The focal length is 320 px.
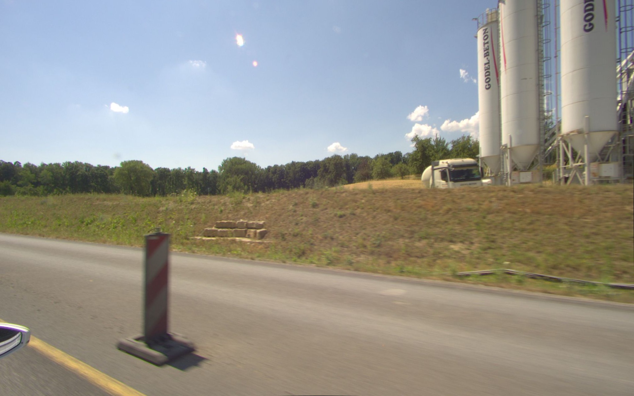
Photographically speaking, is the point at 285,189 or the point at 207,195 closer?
the point at 285,189

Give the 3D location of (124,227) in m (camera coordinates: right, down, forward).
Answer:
(-11.97, 1.41, 20.11)

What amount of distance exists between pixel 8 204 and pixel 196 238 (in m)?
34.3

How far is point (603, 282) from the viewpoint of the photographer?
23.1 feet

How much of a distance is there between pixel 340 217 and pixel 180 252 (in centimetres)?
622

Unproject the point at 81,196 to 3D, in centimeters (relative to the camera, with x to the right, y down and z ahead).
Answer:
(-2077, -60, 2854)

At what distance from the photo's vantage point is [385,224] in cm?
1220

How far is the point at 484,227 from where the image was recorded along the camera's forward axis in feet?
34.2

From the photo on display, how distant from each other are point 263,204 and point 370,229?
6.78 metres

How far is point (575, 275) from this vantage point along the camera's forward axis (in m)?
7.91

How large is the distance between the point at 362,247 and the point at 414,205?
9.60ft

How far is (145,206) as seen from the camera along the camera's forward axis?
22034 mm

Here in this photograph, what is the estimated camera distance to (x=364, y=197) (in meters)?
14.4

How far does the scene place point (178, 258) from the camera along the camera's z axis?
968 centimetres

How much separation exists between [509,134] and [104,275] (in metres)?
28.2

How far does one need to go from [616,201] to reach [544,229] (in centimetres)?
243

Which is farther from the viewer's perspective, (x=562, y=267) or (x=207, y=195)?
(x=207, y=195)

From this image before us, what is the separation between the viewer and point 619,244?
8.45 meters

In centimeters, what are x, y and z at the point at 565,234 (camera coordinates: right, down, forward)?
(708, 84, 925)

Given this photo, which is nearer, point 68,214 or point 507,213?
point 507,213

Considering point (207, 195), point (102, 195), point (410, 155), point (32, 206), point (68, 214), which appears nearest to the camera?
point (207, 195)

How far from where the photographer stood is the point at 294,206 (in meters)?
15.6

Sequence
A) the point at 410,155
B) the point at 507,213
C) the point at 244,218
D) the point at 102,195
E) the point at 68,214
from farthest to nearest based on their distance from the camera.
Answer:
the point at 410,155
the point at 102,195
the point at 68,214
the point at 244,218
the point at 507,213
